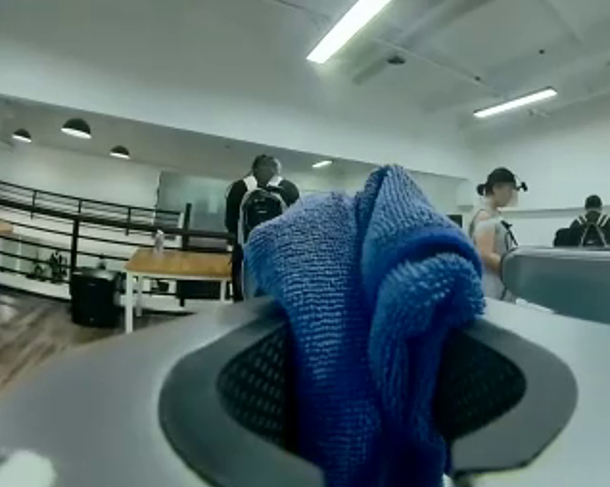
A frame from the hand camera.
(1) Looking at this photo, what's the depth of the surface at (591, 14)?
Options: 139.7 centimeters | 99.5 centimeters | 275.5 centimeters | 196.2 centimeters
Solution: 139.7 centimeters
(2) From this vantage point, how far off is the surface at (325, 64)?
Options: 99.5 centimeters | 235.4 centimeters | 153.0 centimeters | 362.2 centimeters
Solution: 362.2 centimeters
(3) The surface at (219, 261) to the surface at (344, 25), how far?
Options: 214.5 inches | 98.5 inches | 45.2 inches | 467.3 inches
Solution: 98.5 inches
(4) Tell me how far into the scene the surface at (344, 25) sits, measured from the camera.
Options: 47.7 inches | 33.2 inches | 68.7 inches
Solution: 68.7 inches
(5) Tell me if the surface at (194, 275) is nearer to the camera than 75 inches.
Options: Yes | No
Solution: No
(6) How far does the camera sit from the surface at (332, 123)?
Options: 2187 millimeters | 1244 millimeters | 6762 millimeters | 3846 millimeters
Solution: 3846 millimeters
